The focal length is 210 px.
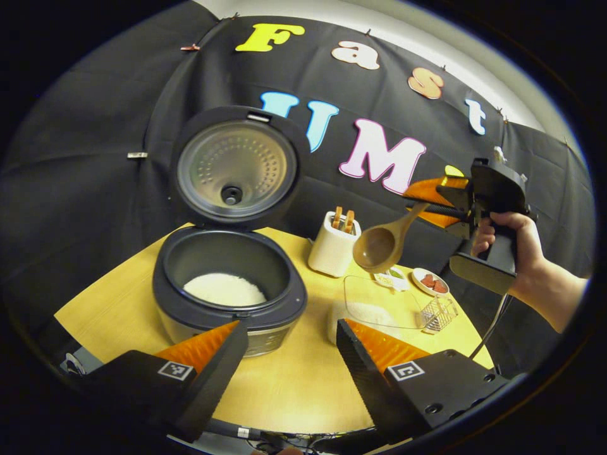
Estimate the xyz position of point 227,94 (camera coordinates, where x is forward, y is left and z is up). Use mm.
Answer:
(677, 328, 688)

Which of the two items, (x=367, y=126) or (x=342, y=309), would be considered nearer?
(x=342, y=309)

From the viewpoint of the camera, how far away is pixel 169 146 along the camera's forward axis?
71.3 centimetres

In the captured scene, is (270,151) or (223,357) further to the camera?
(270,151)

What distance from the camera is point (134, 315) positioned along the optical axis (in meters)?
0.24

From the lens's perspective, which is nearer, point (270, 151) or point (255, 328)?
point (255, 328)

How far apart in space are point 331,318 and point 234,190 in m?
0.36

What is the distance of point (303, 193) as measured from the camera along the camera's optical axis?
85.9 centimetres

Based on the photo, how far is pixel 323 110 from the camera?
722mm

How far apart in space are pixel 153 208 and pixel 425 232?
1366 mm

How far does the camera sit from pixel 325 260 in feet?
2.01

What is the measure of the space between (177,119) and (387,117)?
95.6 cm

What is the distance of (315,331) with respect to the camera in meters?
0.39

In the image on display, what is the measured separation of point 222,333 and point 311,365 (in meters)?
0.28

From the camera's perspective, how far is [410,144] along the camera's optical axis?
0.75m

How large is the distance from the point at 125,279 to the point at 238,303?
10.94 inches

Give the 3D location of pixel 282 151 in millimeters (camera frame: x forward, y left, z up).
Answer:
(317, 34, 144)

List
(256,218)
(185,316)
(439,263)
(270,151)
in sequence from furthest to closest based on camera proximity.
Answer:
(439,263)
(256,218)
(270,151)
(185,316)

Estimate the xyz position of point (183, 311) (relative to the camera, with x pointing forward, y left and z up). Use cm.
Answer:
(18.2, 13.6, -10.9)

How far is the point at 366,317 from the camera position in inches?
16.79

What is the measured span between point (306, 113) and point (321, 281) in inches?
29.40

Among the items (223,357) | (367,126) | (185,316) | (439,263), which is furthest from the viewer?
(439,263)

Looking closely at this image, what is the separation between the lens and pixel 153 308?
27.9 centimetres
